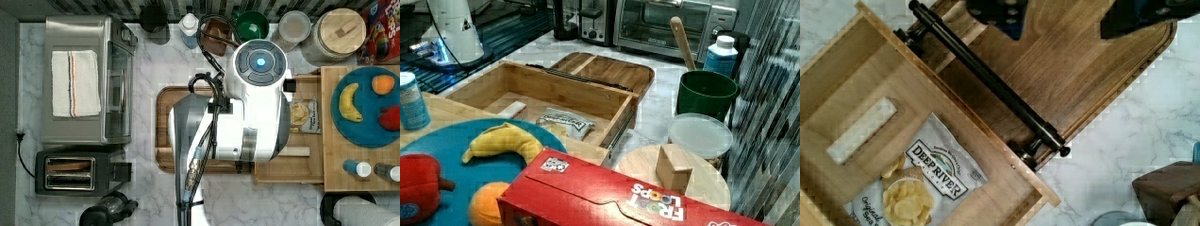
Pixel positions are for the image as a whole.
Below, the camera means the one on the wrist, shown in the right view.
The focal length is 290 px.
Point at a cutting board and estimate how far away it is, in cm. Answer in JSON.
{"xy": [1064, 80], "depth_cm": 45.8}
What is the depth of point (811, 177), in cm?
43.6
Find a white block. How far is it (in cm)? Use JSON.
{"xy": [861, 130], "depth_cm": 41.5}
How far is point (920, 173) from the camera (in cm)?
40.2
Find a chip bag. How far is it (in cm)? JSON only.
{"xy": [927, 183], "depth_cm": 39.8}
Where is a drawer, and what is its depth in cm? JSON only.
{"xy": [894, 122], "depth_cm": 44.8}
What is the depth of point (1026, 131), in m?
0.453
